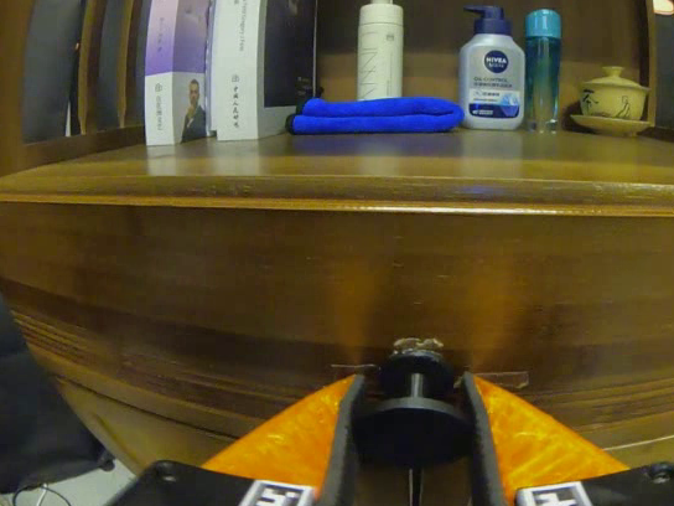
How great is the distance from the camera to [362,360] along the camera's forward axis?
0.147 m

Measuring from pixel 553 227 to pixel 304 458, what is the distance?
0.107 metres

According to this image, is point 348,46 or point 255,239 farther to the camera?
point 348,46

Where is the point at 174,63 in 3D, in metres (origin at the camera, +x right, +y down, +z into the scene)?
(-0.133, -0.157, 0.260)

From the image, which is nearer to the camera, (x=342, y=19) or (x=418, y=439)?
(x=418, y=439)

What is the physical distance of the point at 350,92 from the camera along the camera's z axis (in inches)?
16.92

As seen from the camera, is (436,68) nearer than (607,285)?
No

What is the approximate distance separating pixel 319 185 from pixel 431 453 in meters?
0.105

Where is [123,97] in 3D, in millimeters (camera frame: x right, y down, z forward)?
(-195, -145, 294)

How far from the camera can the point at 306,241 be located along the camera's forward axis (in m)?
0.135

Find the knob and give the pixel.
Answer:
[415, 376]

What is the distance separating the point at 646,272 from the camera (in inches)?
4.39

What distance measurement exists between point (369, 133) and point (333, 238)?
0.625 feet

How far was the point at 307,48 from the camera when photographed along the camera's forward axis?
1.173 ft

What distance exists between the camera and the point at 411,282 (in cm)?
13.2

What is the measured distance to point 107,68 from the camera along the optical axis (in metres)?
0.266

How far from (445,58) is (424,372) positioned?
407mm

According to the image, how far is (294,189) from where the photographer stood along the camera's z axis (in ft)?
0.445
